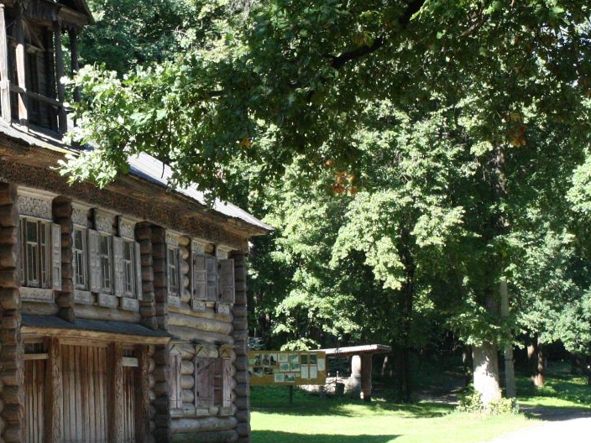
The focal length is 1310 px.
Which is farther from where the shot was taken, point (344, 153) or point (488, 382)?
point (488, 382)

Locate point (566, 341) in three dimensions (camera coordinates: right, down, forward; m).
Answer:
(14.92, 6.60, 72.79)

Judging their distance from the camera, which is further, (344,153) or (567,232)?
(567,232)

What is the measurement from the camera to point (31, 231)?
78.4 feet

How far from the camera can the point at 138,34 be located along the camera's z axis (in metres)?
48.7

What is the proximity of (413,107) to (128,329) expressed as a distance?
769 inches

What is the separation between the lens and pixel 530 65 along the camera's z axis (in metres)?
16.4

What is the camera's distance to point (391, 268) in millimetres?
46941

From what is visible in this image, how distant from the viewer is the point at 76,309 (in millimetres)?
25300

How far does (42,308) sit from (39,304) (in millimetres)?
170

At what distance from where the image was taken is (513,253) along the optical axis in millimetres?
47174

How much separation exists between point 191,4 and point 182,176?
33.9 metres

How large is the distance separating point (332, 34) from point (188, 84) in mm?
1718

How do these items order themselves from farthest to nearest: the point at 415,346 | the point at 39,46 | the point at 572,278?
the point at 572,278, the point at 415,346, the point at 39,46

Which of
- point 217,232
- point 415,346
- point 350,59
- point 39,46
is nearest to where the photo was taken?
point 350,59

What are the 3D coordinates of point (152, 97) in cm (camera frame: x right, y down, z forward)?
(-164, -142, 1497)

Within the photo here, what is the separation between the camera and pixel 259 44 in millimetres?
13981

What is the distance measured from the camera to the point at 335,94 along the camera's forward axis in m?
15.4

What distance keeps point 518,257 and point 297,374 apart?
9197mm

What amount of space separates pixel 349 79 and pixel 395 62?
216 cm

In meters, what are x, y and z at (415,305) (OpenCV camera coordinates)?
(4.71, 3.30, 51.45)

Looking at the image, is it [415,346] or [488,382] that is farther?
[415,346]

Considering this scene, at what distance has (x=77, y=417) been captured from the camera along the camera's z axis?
2557 centimetres
